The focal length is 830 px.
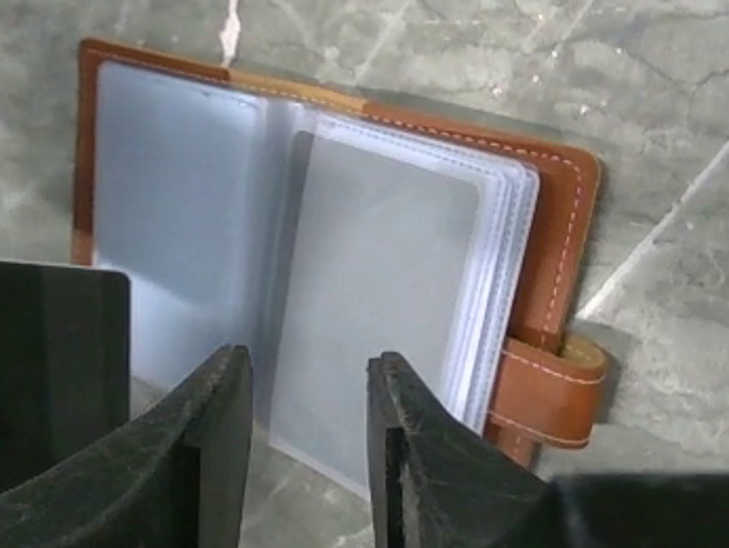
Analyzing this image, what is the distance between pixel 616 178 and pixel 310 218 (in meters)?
0.074

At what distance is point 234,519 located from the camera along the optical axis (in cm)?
13.0

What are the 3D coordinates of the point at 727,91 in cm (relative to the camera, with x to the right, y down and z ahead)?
(7.2, -3.6, 16.6)

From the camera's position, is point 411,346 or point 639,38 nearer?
point 639,38

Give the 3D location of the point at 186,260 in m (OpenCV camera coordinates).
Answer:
(-0.051, -0.004, 0.234)

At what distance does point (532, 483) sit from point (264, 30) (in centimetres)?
16.3

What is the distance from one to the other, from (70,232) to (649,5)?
19.2 centimetres

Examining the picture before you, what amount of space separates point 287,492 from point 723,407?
0.128m

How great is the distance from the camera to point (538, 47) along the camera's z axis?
0.183 meters

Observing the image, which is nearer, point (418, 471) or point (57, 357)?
point (418, 471)

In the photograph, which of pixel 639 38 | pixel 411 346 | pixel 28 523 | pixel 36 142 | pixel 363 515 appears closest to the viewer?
pixel 28 523

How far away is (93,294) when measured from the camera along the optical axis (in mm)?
180

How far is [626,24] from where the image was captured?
17.2 cm

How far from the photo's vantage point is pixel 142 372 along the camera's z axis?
25.6 centimetres

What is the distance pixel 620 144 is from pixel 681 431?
65 millimetres

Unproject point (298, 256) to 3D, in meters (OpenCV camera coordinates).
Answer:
(-0.017, -0.005, 0.213)

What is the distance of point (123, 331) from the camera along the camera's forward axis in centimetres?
18.6

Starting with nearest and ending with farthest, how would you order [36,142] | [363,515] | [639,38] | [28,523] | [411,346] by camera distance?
[28,523] → [639,38] → [411,346] → [363,515] → [36,142]

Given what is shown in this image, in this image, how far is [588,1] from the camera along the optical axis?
17.5 centimetres

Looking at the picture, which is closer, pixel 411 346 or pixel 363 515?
pixel 411 346

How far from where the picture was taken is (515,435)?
19.7 centimetres

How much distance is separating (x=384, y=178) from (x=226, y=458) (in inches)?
3.59

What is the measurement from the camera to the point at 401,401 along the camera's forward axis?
113 millimetres
